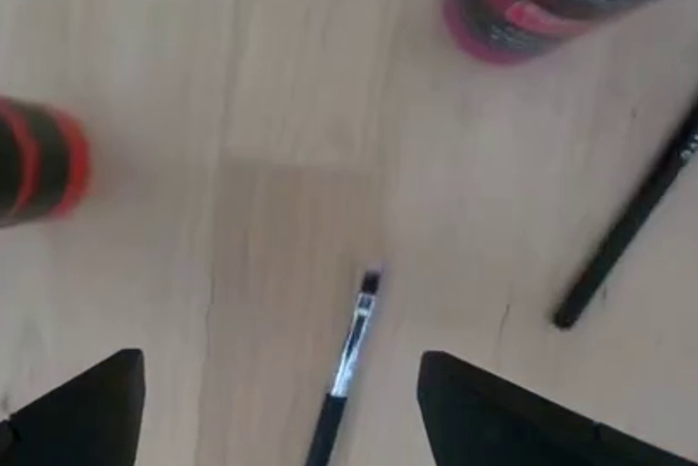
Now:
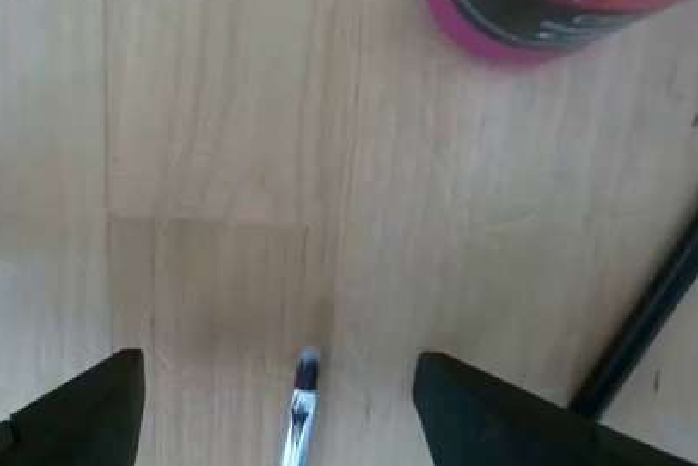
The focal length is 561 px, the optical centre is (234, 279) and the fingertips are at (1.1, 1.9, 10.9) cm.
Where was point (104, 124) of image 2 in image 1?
[224, 95]
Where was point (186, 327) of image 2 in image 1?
[273, 251]
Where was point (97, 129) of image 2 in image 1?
[221, 99]
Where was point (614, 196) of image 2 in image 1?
[581, 164]
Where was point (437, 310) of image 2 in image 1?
[461, 239]
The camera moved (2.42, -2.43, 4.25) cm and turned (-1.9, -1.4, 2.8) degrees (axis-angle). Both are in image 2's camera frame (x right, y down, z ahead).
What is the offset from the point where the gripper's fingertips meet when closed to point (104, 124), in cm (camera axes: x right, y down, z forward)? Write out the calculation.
In image 1: (224, 95)
Lens distortion: small
With the camera's turn undone = (224, 95) rotated by (1.9, 1.4, -2.8) degrees = (228, 75)
Disparity in x = 228 - 104 = 124 px
Pixels from centre = 228 - 234 = -6 px
Depth = (focal length * move right - pixels from centre * move ahead) / disparity = (561 * 2.42 - (-6) * 4.25) / 124 = (1357.62 - (-25.5)) / 124 = 1383.12 / 124 = 11.2 cm
Right of the camera = (x - centre x) * depth / focal length = (104 - 234) * 11.2 / 561 = -2.6 cm
Down from the camera = (y - centre y) * depth / focal length = (124 - 279) * 11.2 / 561 = -3.1 cm
From the fingertips = (right, down, depth) - fingertips = (-2.6, -3.1, 11.2) - (1.1, 1.9, 10.9) = (-3.7, -5.0, 0.3) cm
Between the fingers? no
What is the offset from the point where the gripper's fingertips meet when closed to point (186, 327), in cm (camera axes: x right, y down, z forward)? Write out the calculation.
In image 1: (273, 251)
Lens distortion: small
With the camera's turn undone = (273, 251) rotated by (1.9, 1.4, -2.8) degrees = (285, 230)
Disparity in x = 285 - 186 = 99 px
Pixels from centre = 285 - 234 = 51 px
Depth = (focal length * move right - pixels from centre * move ahead) / disparity = (561 * 2.42 - 51 * 4.25) / 99 = (1357.62 - 216.75) / 99 = 1140.87 / 99 = 11.5 cm
Right of the camera = (x - centre x) * depth / focal length = (186 - 234) * 11.5 / 561 = -1.0 cm
Down from the camera = (y - centre y) * depth / focal length = (327 - 279) * 11.5 / 561 = 1.0 cm
From the fingertips = (right, down, depth) - fingertips = (-1.0, 1.0, 11.5) - (1.1, 1.9, 10.9) = (-2.1, -0.9, 0.6) cm
Between the fingers? maybe
